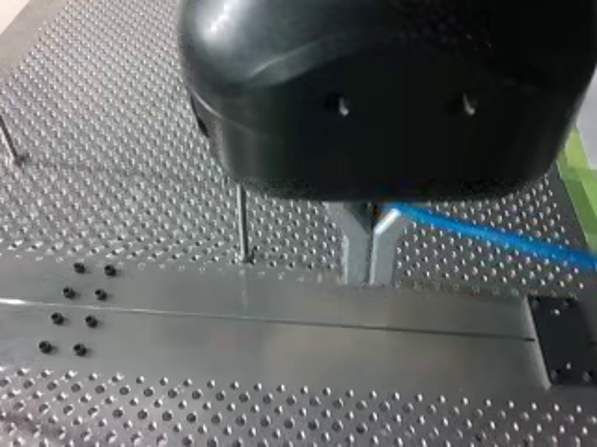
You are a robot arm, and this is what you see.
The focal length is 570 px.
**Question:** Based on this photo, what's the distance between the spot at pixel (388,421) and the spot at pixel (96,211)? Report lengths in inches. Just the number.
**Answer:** 15.0

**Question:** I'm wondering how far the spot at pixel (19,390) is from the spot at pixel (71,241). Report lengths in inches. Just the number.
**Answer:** 6.6

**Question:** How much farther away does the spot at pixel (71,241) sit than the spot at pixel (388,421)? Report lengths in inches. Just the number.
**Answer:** 5.1

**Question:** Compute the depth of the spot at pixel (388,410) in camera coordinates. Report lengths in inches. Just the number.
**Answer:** 18.7

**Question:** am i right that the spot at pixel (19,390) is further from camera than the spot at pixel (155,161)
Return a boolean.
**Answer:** false

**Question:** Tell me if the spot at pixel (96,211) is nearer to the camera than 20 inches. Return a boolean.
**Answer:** false

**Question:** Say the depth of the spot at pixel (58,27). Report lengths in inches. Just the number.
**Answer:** 35.3

